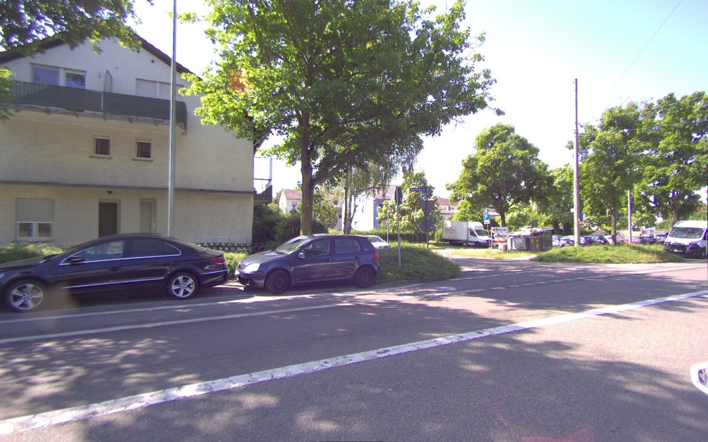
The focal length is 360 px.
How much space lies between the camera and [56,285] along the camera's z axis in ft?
23.7

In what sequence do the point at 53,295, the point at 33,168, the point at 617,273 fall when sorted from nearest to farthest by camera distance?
the point at 53,295 → the point at 617,273 → the point at 33,168

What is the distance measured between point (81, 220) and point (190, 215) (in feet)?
14.4

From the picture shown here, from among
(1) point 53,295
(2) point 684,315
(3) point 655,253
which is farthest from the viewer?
(3) point 655,253

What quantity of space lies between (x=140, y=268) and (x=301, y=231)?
232 inches

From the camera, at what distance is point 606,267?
48.2 ft

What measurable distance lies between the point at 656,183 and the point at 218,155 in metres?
32.0

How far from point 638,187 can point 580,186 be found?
7.02 meters

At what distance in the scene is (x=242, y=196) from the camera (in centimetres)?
1825

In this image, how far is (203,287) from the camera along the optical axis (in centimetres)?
934

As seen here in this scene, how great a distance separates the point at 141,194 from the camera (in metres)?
16.6

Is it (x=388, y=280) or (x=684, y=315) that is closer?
(x=684, y=315)

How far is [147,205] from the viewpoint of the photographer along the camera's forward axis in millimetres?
16632

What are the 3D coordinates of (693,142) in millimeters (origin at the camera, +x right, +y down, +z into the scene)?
(24034, -5546, 25906)

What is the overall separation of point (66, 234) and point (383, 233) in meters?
38.8

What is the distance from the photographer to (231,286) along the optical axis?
9.71m

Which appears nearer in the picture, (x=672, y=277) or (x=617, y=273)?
(x=672, y=277)

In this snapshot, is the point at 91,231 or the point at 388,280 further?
the point at 91,231

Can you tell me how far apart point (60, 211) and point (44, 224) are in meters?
0.91

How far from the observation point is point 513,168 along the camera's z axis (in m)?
27.4

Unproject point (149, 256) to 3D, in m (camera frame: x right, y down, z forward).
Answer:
(-4.59, 0.69, 8.03)

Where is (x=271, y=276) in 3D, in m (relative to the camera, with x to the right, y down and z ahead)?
(-2.14, 1.28, 9.13)

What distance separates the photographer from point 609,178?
22115mm
